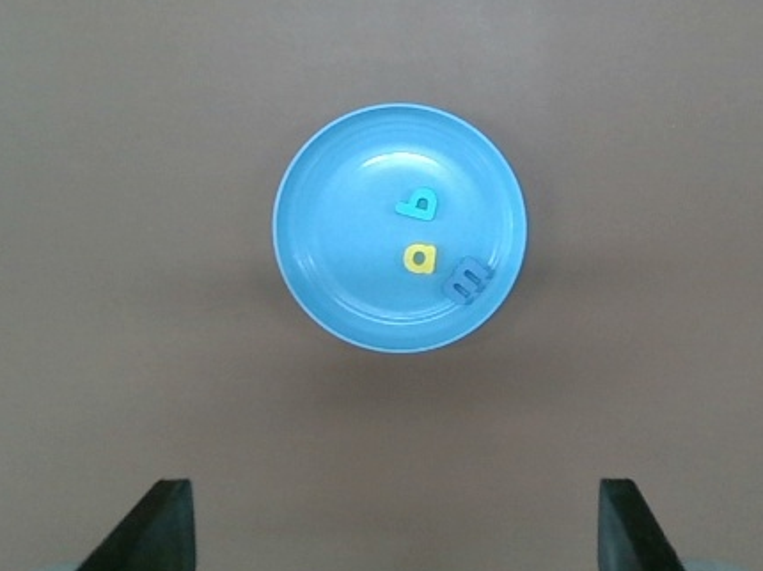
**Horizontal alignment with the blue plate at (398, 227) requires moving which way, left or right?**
Left

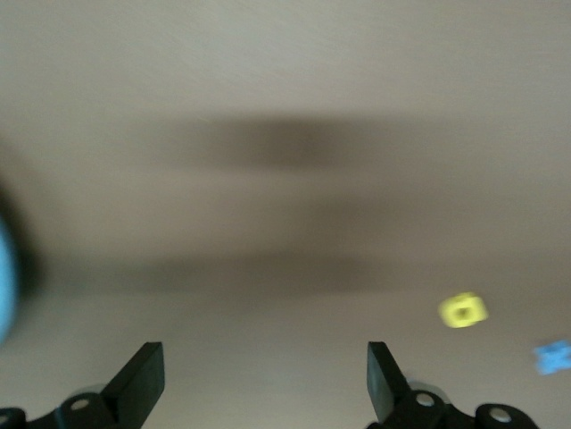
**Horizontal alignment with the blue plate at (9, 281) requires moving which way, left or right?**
Left

